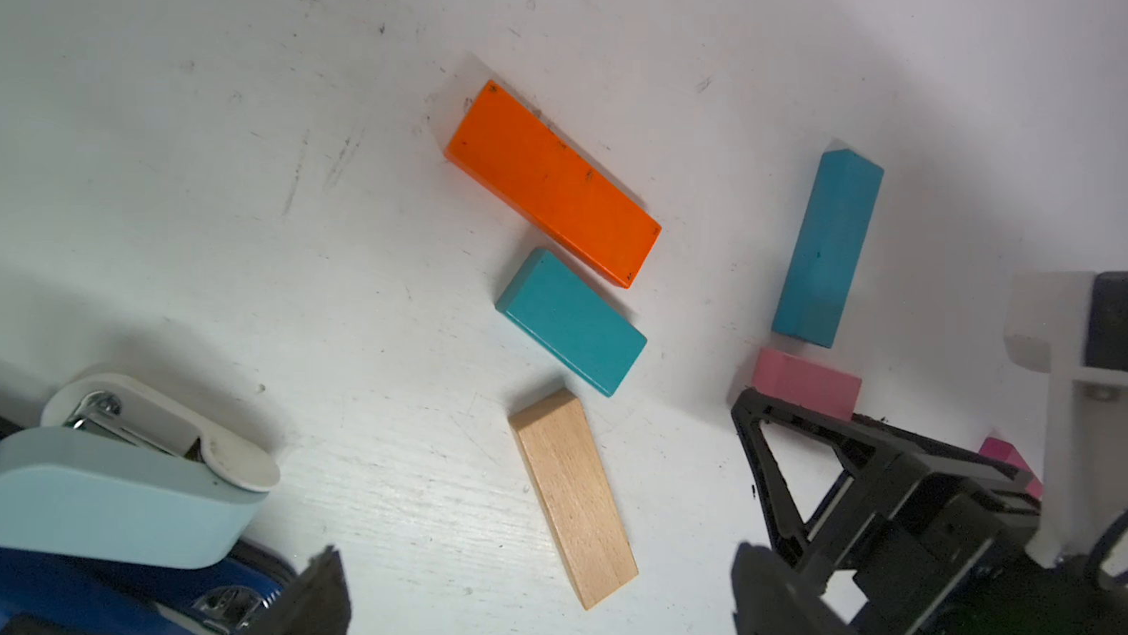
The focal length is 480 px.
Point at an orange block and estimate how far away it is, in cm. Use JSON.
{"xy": [506, 149], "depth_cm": 17.6}
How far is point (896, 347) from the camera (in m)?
0.286
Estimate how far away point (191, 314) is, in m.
0.159
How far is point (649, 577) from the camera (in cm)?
24.3
